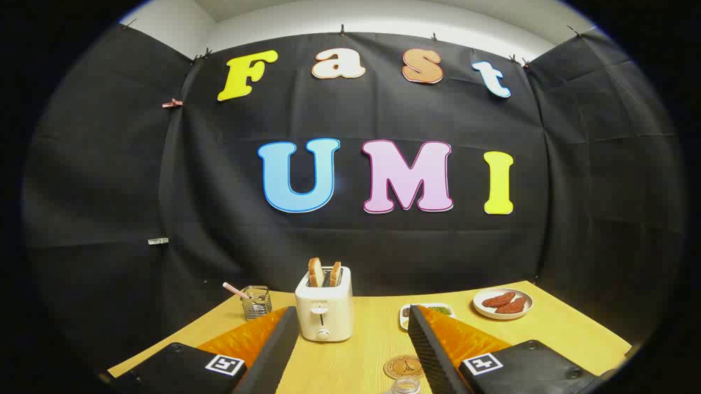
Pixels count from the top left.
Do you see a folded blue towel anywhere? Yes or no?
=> No.
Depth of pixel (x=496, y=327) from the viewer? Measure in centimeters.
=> 41.8 centimeters.
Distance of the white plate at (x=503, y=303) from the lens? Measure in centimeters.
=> 51.1 centimeters.
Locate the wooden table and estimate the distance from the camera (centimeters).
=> (x=345, y=382), 28.5 centimeters
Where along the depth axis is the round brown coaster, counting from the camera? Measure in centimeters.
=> 32.0 centimeters.
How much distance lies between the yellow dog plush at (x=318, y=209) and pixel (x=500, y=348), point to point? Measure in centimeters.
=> Not in this picture.
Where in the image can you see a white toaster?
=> (x=324, y=312)
